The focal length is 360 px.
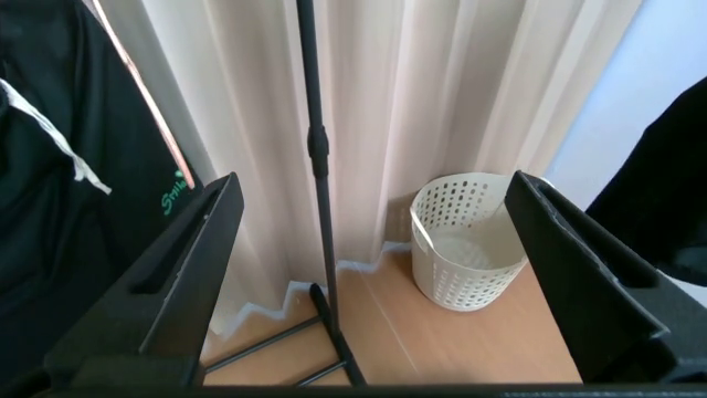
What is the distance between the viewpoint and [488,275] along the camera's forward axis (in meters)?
1.020

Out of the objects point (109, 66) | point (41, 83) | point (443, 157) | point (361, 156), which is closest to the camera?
point (41, 83)

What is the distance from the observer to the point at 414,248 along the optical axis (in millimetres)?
1186

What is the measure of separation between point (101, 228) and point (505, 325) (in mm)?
1209

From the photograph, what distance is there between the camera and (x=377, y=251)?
4.354 ft

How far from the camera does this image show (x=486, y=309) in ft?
4.194

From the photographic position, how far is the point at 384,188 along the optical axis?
1.065 m

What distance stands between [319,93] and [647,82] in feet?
3.487

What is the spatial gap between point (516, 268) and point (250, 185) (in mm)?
780

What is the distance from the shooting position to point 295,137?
0.770 m

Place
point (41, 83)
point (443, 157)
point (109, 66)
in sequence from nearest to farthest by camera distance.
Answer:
point (41, 83) < point (109, 66) < point (443, 157)

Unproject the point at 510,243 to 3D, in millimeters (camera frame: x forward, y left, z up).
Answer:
(1289, -577, -157)

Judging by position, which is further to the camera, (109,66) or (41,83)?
(109,66)

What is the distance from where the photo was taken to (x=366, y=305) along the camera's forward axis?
1.292m

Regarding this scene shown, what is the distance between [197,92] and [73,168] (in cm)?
22.9

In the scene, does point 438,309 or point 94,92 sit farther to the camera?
point 438,309

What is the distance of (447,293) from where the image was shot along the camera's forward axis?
115.8 centimetres

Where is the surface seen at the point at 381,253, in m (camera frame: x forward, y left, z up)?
(1.445, -0.128, -0.215)

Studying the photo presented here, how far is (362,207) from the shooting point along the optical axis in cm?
112.1

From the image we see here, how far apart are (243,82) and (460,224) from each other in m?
1.022

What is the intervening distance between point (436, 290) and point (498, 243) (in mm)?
333

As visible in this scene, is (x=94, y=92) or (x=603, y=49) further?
(x=603, y=49)

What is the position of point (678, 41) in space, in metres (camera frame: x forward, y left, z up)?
(0.939, -0.859, 0.413)
